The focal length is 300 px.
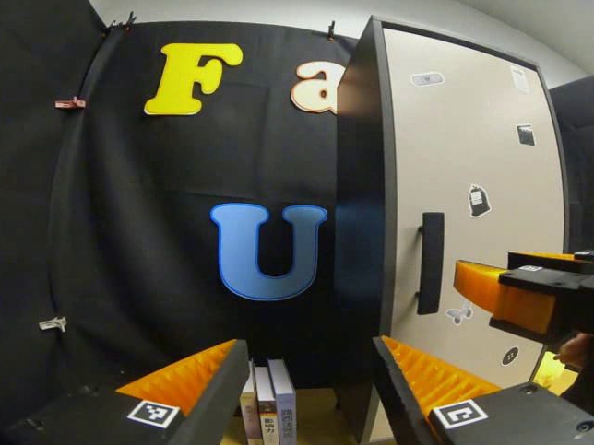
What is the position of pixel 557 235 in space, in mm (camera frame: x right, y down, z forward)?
(468, 38, 379)

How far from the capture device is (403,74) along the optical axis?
370 mm

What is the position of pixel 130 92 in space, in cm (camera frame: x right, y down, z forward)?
(-52.6, -44.6, 72.8)

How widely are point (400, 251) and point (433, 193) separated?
3.98 inches

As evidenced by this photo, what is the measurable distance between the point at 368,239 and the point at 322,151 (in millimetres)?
494

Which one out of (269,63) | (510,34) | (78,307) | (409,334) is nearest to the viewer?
(409,334)

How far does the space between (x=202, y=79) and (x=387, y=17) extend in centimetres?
61.4

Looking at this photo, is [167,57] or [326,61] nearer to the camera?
[167,57]

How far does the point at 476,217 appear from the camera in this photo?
0.369 metres

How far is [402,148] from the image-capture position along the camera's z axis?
0.368 metres

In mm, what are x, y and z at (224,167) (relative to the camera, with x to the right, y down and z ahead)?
(-200, -170, 779)

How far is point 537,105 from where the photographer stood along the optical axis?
37.7 cm

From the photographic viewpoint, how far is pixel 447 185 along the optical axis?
1.208 ft

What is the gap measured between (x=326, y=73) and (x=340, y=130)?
16.31 inches

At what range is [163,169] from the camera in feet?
2.458

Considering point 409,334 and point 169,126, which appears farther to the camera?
point 169,126

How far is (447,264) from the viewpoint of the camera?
14.38 inches

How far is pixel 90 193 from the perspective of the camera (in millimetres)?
694

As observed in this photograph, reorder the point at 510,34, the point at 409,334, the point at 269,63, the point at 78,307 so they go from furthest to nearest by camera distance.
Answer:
the point at 510,34
the point at 269,63
the point at 78,307
the point at 409,334

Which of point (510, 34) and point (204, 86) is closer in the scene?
point (204, 86)

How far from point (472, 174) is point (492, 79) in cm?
22.0

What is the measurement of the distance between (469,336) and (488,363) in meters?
0.099

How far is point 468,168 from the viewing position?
0.370 meters
